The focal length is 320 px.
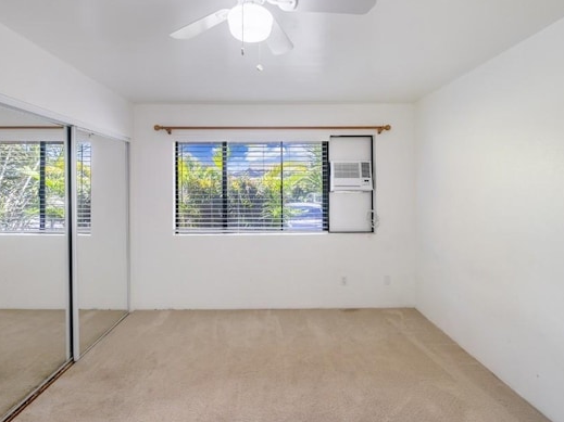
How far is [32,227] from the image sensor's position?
7.30 feet

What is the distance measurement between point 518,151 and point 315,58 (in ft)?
5.19

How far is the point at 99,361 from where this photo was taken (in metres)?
2.62

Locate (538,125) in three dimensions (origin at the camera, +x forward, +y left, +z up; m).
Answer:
(2.10, -1.65, 0.56)

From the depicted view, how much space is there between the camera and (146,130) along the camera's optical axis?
3587mm

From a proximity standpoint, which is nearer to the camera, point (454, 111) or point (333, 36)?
point (333, 36)

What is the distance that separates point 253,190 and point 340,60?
1.83 m

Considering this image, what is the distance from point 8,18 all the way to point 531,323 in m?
3.76

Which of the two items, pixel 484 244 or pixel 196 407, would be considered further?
pixel 484 244

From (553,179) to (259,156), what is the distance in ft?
8.69

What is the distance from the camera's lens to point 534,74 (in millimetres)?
2111

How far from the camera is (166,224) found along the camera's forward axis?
3647mm

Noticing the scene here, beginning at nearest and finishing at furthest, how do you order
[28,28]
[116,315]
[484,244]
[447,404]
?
[28,28] → [447,404] → [484,244] → [116,315]

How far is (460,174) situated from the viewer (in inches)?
116

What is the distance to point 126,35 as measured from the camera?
6.28ft

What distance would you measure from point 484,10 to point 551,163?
1013 mm

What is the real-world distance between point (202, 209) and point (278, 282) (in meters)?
1.25

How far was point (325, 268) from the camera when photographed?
380 cm

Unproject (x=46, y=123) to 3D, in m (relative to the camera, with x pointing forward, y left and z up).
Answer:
(2.27, 1.78, 0.66)

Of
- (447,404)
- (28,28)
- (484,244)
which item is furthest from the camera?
(484,244)

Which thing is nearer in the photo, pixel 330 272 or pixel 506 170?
pixel 506 170

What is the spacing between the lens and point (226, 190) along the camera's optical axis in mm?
3759

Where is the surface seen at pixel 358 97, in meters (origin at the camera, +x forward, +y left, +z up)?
(3.47, -0.83, 1.26)
